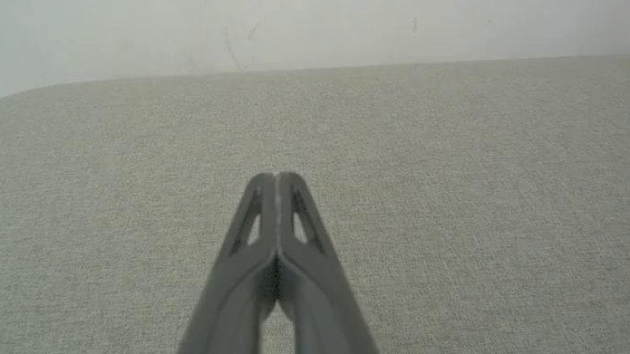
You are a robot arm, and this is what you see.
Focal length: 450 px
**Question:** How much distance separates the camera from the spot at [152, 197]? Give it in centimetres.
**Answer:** 31.8

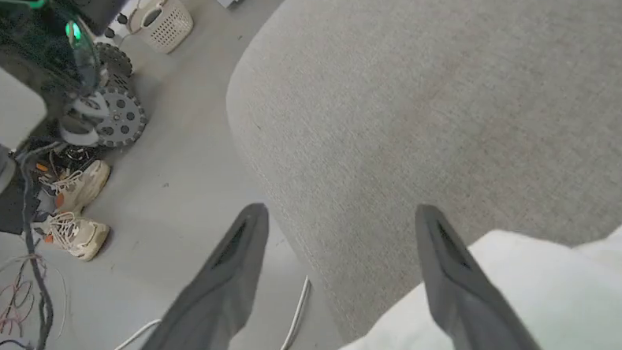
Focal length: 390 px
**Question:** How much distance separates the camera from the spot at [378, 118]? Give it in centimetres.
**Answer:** 23.9

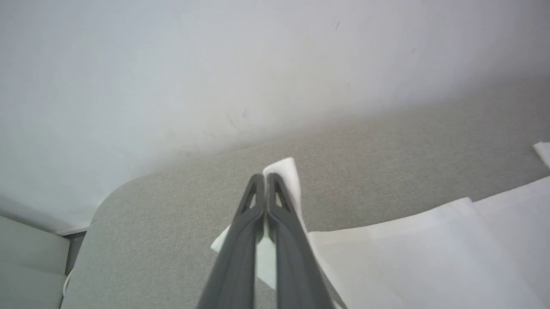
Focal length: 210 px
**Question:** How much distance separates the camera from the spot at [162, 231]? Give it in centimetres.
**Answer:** 30.8

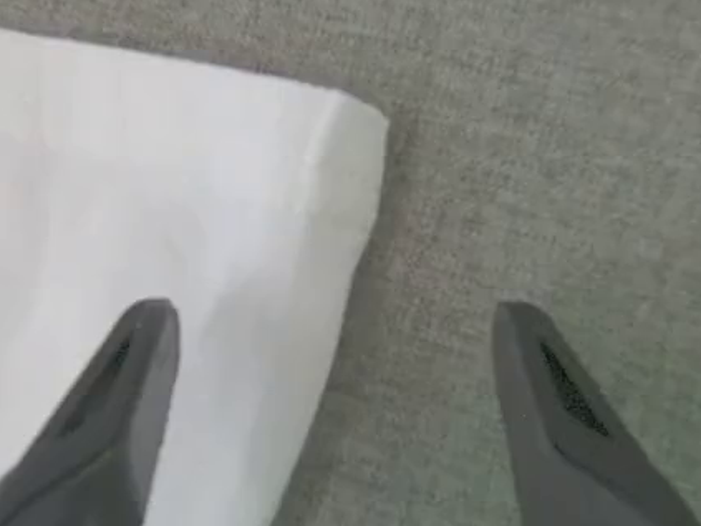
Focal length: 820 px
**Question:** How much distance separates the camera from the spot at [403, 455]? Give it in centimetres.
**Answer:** 12.8

